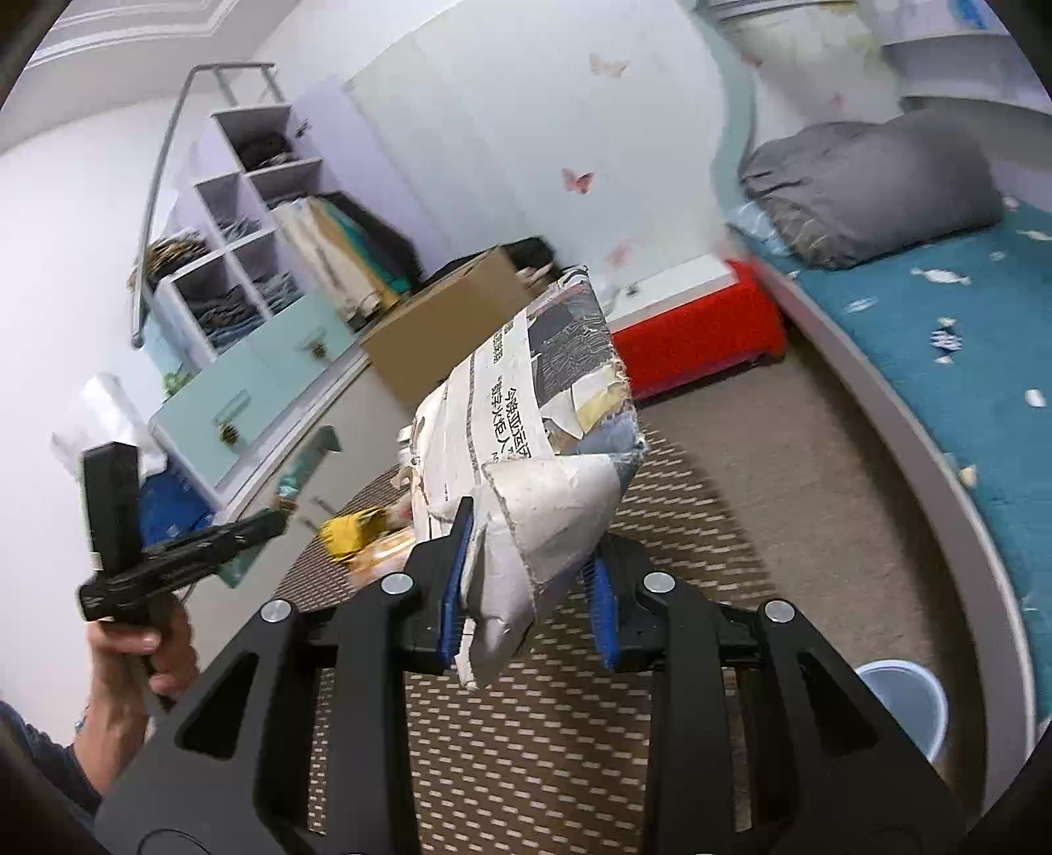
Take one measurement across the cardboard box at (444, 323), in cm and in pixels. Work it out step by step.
Physical size ≈ 54.9 cm
Opposite edges: (382, 378), (512, 265)
Size in the image = sqrt((512 - 382)^2 + (378 - 265)^2) = 172 px
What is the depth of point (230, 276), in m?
0.968
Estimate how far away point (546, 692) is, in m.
0.195
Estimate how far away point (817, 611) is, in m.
0.638
